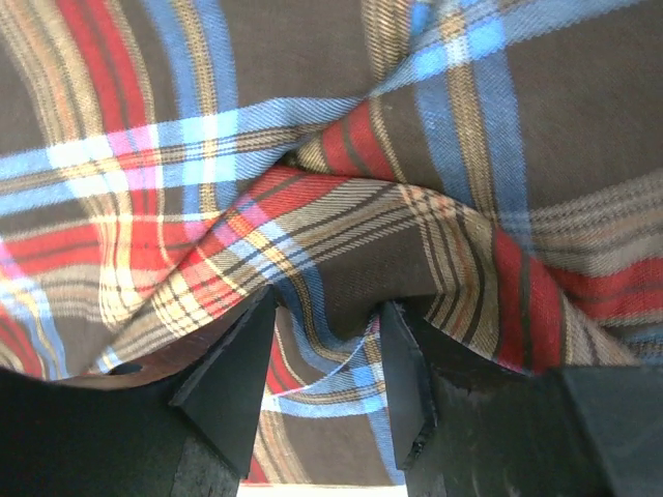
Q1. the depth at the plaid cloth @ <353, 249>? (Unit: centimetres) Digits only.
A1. 13.8

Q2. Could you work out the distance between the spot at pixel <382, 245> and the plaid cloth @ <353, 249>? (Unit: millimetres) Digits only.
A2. 10

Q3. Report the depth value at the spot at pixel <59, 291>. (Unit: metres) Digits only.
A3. 0.186

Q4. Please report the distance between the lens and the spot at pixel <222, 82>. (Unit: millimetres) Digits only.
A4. 131

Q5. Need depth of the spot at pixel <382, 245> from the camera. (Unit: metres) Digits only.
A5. 0.135

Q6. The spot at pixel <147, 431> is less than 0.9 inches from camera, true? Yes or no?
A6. No

